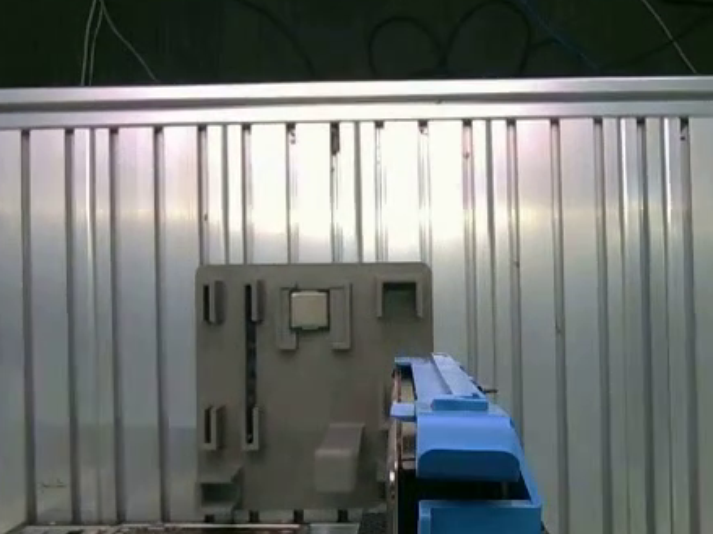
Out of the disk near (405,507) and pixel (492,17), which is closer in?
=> Pretty sure it's the disk near (405,507).
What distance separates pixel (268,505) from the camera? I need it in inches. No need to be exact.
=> The depth is 22 in.
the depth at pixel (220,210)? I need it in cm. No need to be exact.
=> Maybe 59 cm.
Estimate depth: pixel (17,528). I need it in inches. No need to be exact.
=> It's roughly 22 in from the lens.
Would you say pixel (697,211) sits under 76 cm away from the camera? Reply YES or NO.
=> YES.
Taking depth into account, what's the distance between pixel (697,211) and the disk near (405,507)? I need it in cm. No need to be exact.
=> Somewhere around 55 cm.
